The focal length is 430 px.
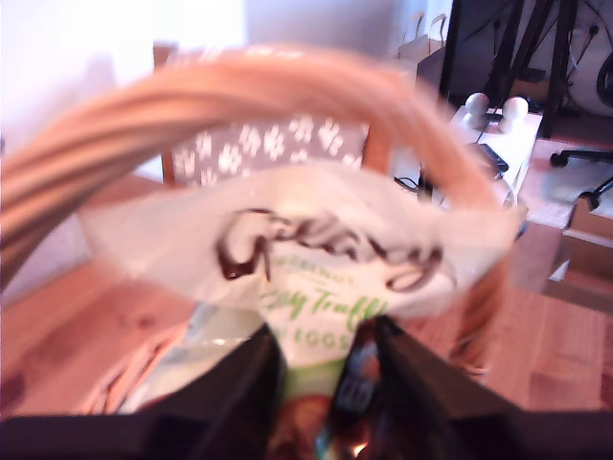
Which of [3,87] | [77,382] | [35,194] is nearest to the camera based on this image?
[35,194]

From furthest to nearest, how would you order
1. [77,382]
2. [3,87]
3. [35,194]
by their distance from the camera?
1. [3,87]
2. [77,382]
3. [35,194]

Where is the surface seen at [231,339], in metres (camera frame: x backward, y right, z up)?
(-0.130, -0.024, -0.031)

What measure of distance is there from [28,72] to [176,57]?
159 mm

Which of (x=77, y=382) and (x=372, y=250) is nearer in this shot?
(x=372, y=250)

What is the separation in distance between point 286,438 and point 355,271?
4.7 cm

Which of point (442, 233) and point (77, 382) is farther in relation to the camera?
point (77, 382)

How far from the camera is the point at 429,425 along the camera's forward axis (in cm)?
8.6

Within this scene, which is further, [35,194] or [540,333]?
[540,333]

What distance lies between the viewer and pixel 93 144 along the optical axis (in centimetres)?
10.2

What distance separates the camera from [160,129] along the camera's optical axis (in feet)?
0.331

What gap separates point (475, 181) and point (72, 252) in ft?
1.447

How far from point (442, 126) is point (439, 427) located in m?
0.073

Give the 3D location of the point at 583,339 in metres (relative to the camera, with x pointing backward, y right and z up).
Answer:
(-0.353, 0.219, -0.085)

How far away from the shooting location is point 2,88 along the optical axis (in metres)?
0.459

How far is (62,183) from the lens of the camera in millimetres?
102

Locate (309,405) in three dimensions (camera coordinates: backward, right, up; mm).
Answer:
(-114, -1, -45)

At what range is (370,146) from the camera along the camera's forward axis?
1.391 feet

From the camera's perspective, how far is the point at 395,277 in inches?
4.73

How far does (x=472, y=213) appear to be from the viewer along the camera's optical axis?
121 mm

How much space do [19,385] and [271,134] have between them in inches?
12.84

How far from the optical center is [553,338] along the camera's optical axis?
1.163ft
